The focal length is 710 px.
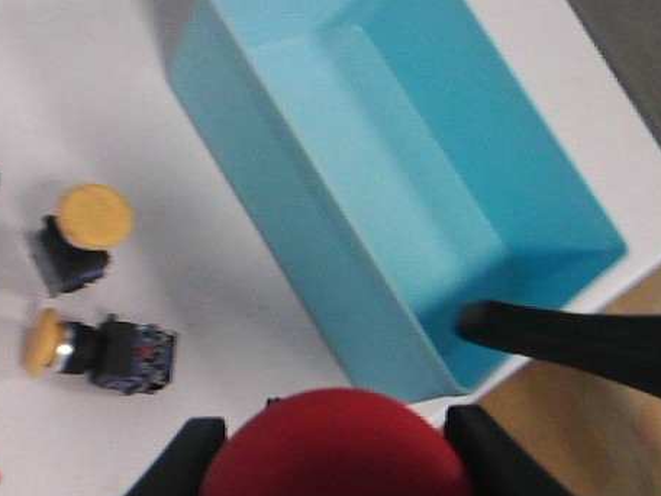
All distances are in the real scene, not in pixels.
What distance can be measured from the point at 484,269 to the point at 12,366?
38.4cm

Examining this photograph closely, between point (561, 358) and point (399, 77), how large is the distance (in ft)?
1.59

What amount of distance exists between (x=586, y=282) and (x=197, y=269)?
0.962 ft

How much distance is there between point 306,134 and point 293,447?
49.9 centimetres

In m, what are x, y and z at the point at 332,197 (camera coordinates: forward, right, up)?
(0.447, 0.001, 0.032)

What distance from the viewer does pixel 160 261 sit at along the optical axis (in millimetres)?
477

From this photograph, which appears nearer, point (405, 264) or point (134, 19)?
point (134, 19)

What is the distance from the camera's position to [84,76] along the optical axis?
19.70 inches

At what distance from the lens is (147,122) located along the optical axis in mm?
511

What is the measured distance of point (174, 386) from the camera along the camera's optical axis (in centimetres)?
45.2

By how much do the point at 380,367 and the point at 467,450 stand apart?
0.39 m

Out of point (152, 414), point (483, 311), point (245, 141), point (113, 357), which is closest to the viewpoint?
point (483, 311)

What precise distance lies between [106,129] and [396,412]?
44.5 cm

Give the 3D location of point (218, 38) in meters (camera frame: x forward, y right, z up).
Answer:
(0.466, -0.073, 0.137)

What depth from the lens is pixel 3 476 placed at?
38.7 cm

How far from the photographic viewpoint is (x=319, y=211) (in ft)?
1.51

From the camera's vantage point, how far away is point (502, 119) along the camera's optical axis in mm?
610

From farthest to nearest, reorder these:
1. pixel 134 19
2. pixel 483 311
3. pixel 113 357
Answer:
1. pixel 134 19
2. pixel 113 357
3. pixel 483 311

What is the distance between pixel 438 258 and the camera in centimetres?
59.9

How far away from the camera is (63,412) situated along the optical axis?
1.357ft

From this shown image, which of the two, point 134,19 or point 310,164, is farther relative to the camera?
point 134,19

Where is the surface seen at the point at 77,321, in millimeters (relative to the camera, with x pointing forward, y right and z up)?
(417, -146, -42)

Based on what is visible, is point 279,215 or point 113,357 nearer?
point 113,357
